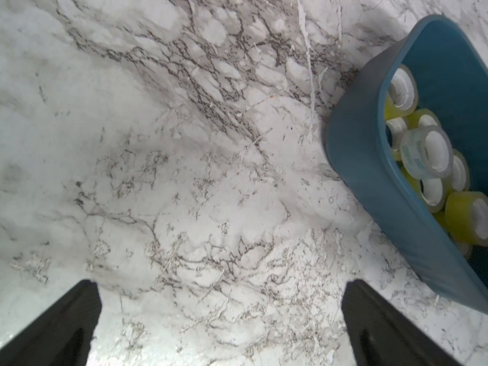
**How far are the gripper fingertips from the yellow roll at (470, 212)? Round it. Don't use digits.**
twenty-eight centimetres

